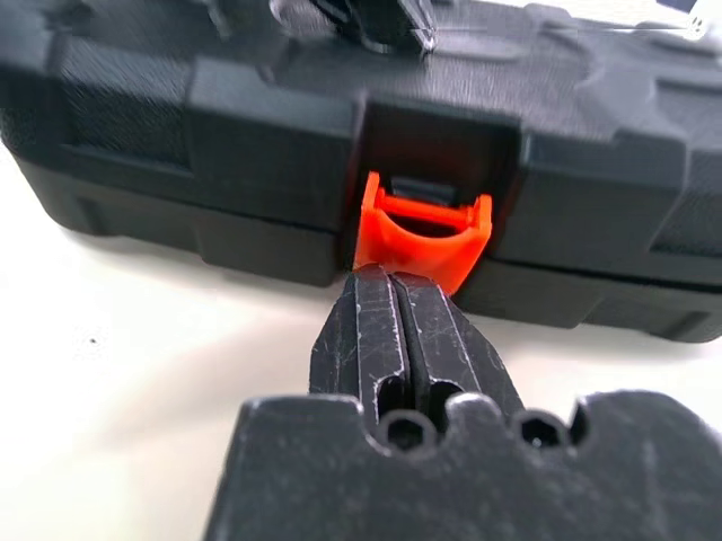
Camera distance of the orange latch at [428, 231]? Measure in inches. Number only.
4.0
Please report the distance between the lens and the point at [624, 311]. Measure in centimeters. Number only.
12.3
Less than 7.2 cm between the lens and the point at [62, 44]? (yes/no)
No.
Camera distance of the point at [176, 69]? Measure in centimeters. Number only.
9.5
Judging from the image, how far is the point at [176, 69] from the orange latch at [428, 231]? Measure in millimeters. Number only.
65
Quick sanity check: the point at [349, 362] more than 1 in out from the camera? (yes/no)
Yes.
